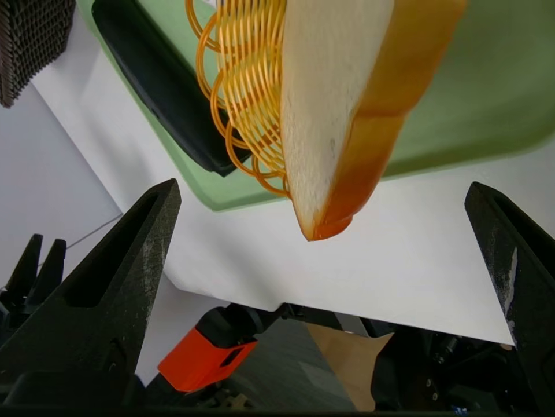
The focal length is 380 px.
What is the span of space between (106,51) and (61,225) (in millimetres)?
442

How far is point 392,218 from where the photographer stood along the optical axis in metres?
0.261

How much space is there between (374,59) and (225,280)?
514mm

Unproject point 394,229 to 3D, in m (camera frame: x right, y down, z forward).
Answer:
(0.084, 0.015, 0.265)

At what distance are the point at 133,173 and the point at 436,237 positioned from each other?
19.77 inches

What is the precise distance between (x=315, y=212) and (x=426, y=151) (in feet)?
0.300

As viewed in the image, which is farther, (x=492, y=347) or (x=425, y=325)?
(x=492, y=347)

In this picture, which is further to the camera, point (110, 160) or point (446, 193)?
point (110, 160)

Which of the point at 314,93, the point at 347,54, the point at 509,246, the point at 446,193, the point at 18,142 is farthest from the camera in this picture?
the point at 18,142

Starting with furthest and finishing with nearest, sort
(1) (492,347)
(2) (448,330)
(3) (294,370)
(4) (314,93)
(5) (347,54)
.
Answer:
(3) (294,370)
(1) (492,347)
(2) (448,330)
(4) (314,93)
(5) (347,54)

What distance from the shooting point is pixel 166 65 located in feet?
1.042

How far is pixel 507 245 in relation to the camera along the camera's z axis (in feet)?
0.301

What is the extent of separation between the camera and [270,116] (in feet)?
0.822

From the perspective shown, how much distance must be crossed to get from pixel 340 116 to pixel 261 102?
13.1 cm

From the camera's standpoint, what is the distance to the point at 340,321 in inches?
23.83

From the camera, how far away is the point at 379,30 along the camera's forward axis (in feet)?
0.304

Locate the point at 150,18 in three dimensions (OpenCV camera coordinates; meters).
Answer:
(-0.113, -0.168, 0.336)

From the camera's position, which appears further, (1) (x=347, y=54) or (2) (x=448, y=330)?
(2) (x=448, y=330)

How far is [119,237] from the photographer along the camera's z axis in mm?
92

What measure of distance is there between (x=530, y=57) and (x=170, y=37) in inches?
11.02

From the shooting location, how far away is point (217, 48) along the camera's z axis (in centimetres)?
22.0

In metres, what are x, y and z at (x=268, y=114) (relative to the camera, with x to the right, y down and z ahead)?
(-0.006, -0.062, 0.250)

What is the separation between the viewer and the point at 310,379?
2.794 m
